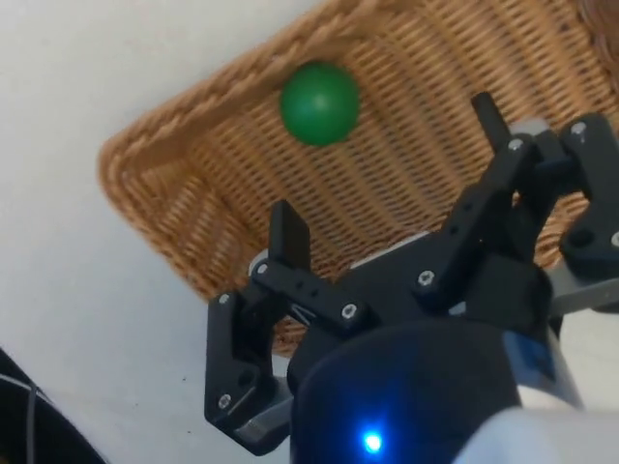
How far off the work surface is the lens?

32.5 cm

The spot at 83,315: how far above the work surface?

0.0 cm

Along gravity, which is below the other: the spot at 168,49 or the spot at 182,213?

the spot at 168,49

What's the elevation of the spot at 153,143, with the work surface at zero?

5.9 cm

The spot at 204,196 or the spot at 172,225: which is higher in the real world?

the spot at 172,225

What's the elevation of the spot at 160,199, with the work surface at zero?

4.4 cm

